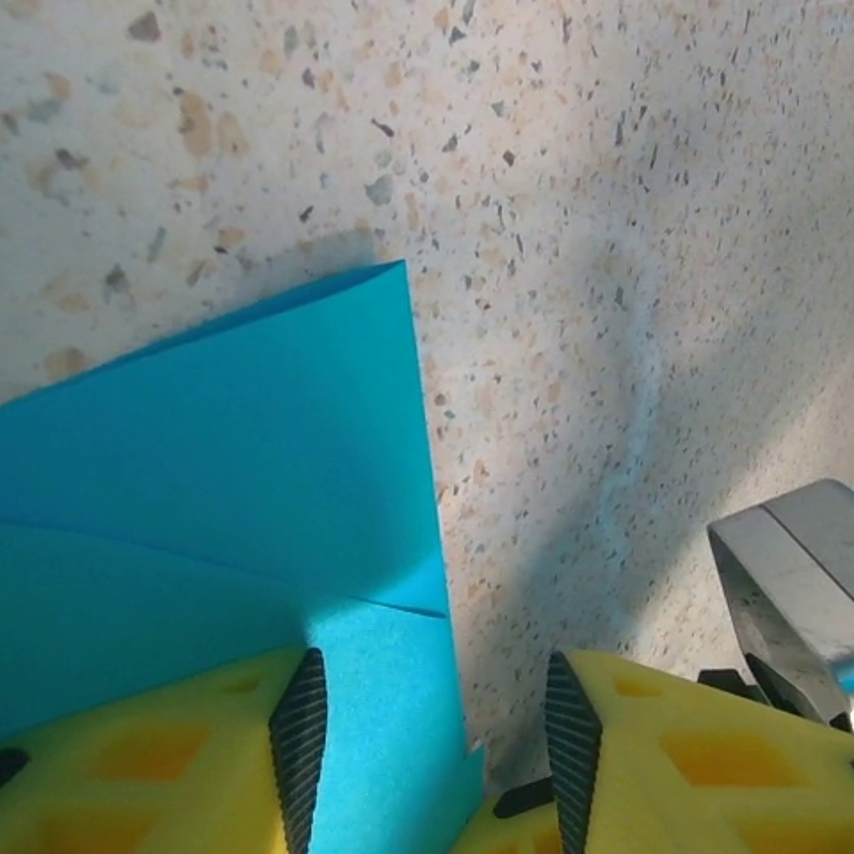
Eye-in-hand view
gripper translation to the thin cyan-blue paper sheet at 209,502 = Left by 0.025 meters / up by 0.030 meters / back by 0.003 meters.
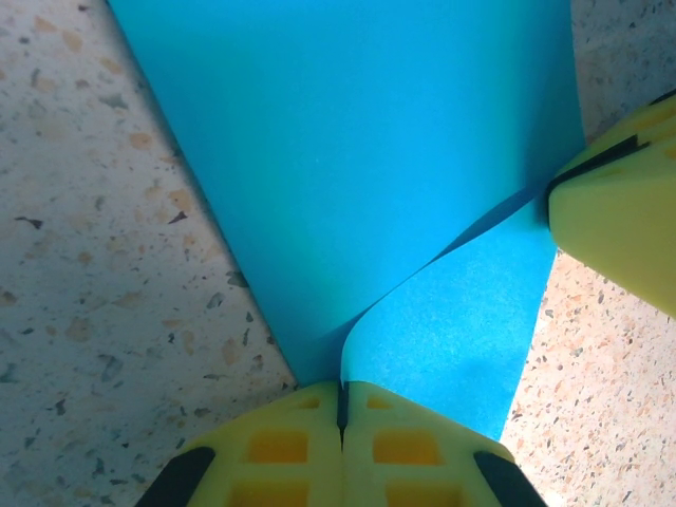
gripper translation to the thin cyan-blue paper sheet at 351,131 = Right by 0.001 meters / up by 0.057 meters / forward by 0.017 meters.
